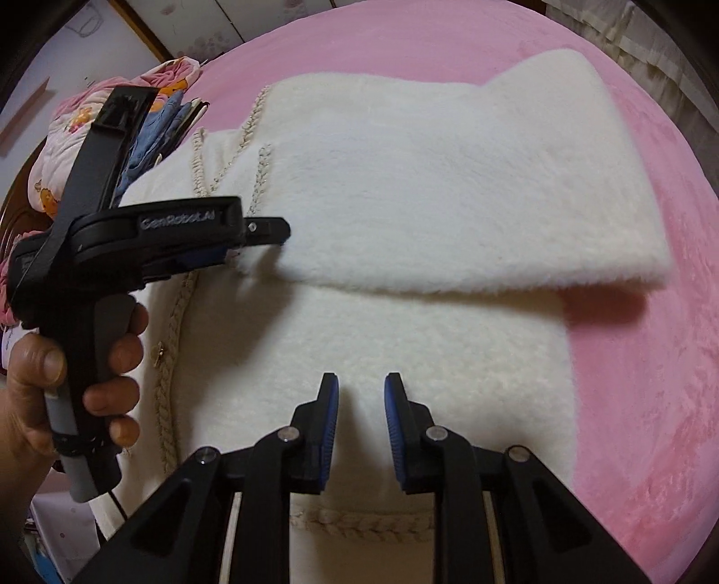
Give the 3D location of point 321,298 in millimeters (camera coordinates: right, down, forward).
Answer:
(-22, -6, 157)

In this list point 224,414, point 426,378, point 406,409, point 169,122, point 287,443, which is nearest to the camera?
point 287,443

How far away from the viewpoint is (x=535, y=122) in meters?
0.14

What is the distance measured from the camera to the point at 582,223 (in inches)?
4.36

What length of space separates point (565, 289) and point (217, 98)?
706mm

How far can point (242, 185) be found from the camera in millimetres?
216

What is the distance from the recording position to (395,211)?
15.7 cm

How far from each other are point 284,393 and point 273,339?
3.3 cm

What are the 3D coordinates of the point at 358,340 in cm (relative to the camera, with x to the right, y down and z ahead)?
(-0.1, 1.6, 14.2)

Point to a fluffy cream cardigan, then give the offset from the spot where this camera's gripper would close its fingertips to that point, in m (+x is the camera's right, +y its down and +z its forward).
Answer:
[404, 342], offset (0.021, -0.020, 0.006)

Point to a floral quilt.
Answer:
(68, 135)

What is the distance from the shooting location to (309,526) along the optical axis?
4.45 inches

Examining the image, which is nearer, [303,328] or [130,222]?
[130,222]

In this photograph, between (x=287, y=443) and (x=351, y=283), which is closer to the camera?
(x=287, y=443)

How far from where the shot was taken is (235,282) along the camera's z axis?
0.18 metres

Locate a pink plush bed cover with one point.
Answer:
(637, 369)

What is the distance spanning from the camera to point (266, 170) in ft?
0.69

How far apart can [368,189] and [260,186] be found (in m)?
0.10

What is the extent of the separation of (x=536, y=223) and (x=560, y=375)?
0.08m

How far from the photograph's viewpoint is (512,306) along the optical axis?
124 mm
